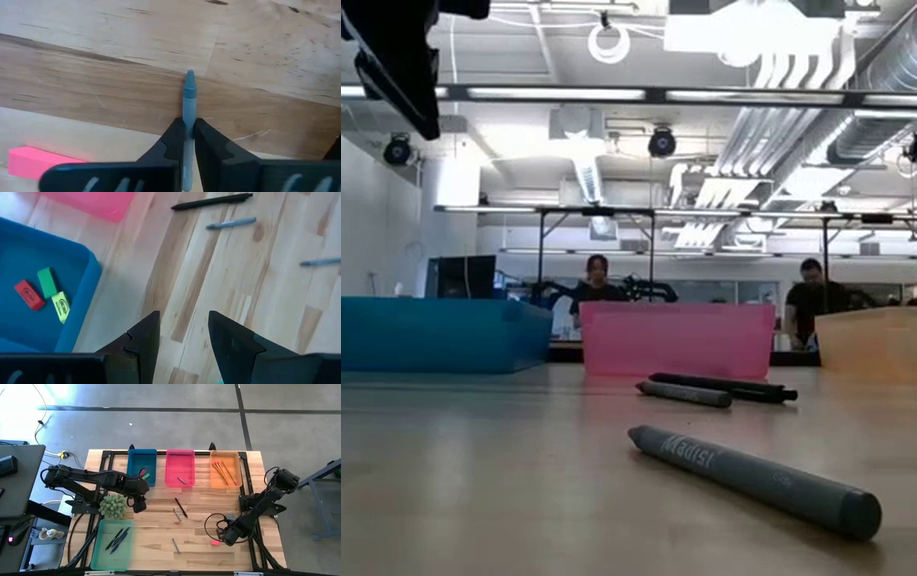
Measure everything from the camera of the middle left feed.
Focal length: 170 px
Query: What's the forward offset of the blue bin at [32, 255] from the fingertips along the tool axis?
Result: 18.7 centimetres
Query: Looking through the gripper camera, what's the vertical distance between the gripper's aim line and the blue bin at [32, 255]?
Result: 1.2 centimetres up
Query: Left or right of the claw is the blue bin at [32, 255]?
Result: left
